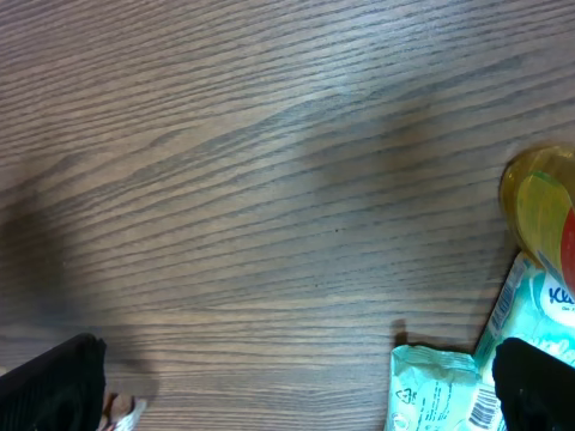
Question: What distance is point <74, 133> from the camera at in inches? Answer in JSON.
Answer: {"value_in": 10.0}

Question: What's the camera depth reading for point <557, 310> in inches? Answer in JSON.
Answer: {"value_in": 7.2}

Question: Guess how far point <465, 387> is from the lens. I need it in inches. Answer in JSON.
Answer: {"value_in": 8.6}

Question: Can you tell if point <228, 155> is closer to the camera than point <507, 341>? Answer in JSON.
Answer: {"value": false}

